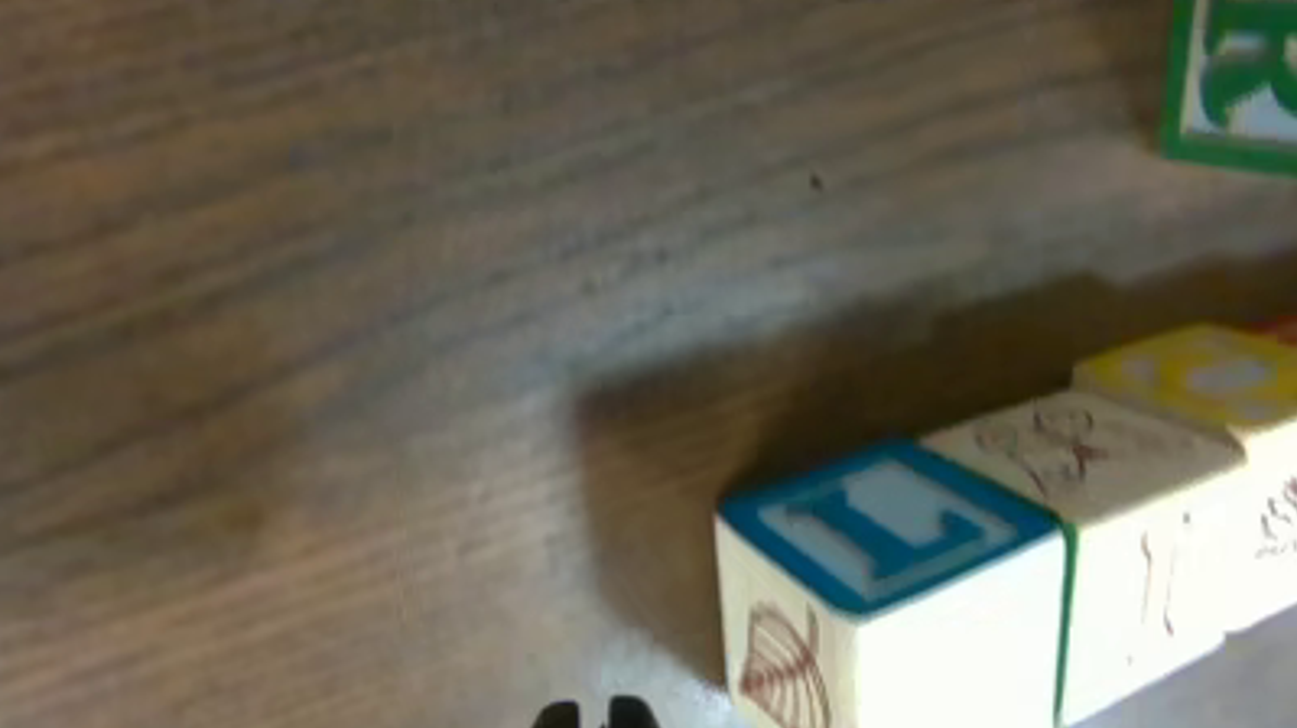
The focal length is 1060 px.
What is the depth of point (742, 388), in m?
0.130
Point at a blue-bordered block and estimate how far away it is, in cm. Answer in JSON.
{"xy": [885, 560], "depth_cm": 11.8}
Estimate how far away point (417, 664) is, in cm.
12.1
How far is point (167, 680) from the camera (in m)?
0.108
